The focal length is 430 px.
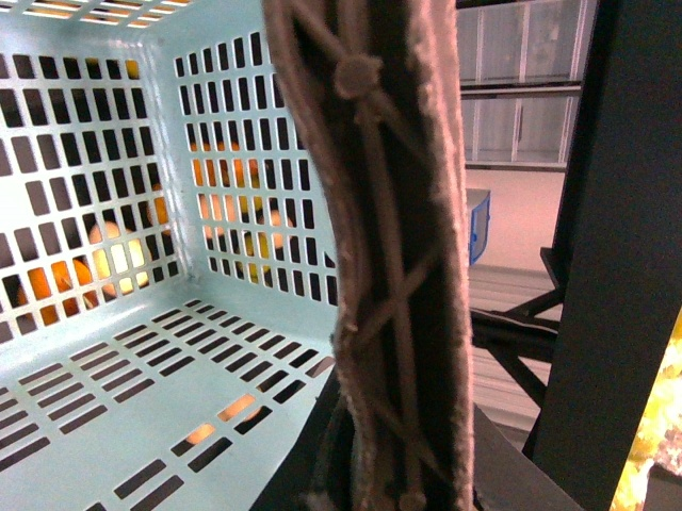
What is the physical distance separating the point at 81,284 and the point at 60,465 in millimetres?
129

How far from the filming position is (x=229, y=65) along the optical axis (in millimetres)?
285

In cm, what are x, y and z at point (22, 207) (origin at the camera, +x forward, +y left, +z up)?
(26.8, 20.2, 3.4)

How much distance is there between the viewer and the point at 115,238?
1.036 feet

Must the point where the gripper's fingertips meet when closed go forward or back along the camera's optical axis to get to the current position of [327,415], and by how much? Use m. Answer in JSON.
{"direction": "back", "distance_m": 0.023}

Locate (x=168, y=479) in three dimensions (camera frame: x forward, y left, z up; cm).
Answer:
(21.0, 8.5, -10.9)

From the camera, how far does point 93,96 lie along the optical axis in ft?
0.95

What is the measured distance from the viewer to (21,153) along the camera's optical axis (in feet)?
0.87

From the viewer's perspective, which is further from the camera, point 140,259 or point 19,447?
point 140,259

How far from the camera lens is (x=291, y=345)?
11.99 inches

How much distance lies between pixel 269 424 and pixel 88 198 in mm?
202

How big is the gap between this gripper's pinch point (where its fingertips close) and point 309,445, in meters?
0.03

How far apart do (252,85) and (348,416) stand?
0.26 meters

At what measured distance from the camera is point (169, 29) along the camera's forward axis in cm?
28.9

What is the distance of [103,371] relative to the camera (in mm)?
282

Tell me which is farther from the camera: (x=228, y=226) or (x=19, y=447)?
(x=228, y=226)

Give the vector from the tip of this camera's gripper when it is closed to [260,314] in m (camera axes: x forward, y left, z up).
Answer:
(0.231, 0.073, -0.024)

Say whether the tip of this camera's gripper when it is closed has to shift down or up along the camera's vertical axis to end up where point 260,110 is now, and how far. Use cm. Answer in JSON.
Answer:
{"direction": "up", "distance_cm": 11.9}

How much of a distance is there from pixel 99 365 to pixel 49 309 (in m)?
0.05

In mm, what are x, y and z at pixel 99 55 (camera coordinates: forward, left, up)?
(287, 164, 140)

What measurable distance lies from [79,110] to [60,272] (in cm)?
11.1

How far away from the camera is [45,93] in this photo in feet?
0.88

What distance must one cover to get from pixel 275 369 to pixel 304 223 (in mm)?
101

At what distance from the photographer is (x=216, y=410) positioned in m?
0.25
